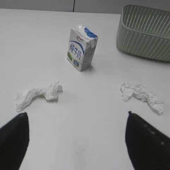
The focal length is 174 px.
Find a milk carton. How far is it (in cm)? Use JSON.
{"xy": [81, 47], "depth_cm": 41.2}
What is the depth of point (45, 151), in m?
0.326
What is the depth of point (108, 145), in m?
0.344
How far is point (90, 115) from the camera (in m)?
0.381
